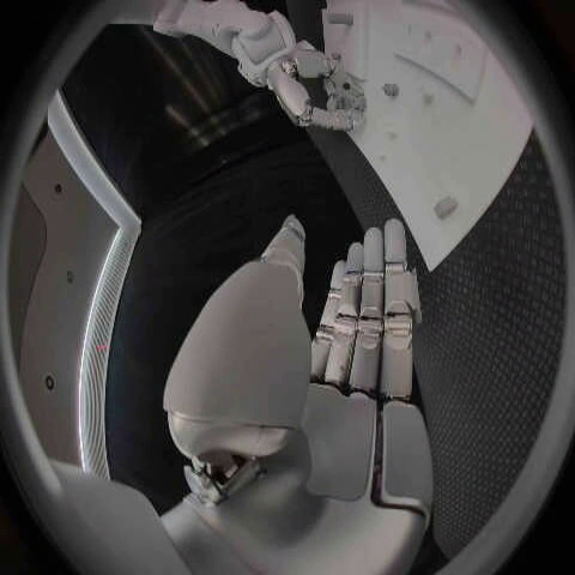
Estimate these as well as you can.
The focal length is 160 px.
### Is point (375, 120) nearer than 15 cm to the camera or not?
No

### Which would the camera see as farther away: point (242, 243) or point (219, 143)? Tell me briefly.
It would be point (219, 143).

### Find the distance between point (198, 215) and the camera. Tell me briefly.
It's 126.4 cm away.

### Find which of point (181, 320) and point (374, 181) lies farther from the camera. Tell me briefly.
The farther one is point (181, 320).

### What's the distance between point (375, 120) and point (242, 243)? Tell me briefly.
Around 88.8 cm, point to point.

